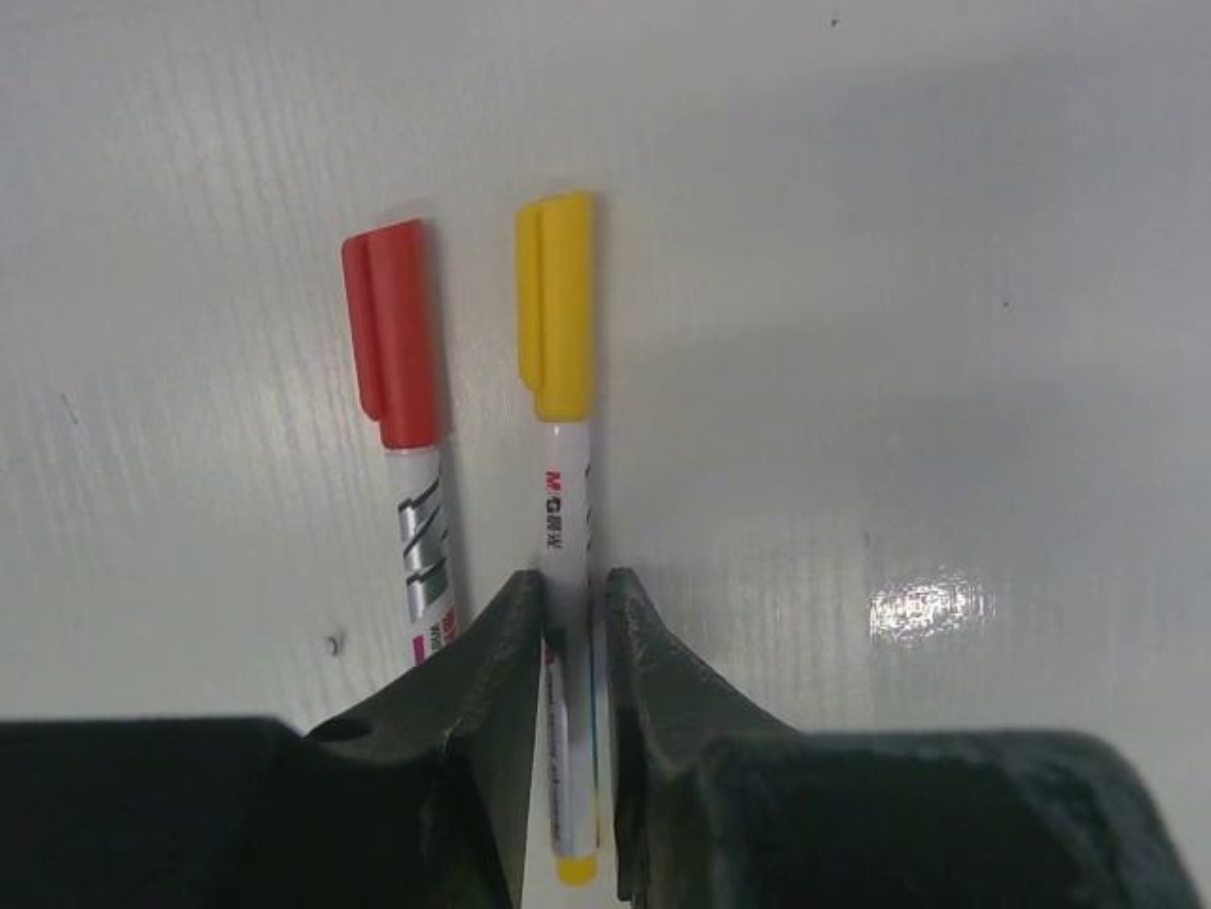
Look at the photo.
width of the yellow cap at 555,303 in scene: 1.4 cm.
distance from the red cap at 396,332 to the yellow cap at 555,303: 2.9 cm.
max dimension of the yellow cap at 555,303: 4.0 cm.
the red cap at 396,332 z-depth: 13.2 cm.
